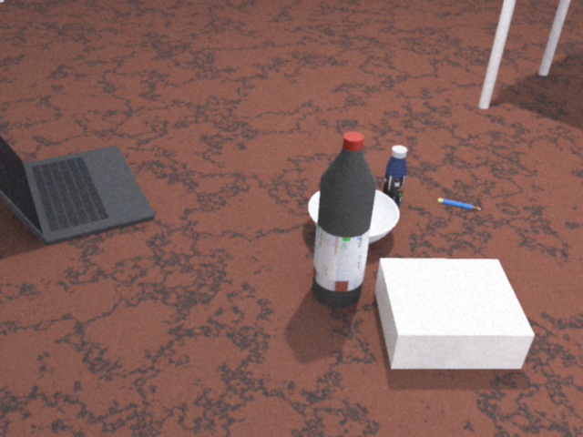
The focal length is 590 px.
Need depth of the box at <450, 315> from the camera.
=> ~91 cm
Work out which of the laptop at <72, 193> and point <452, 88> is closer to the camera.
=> the laptop at <72, 193>
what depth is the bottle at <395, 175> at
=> ~122 cm
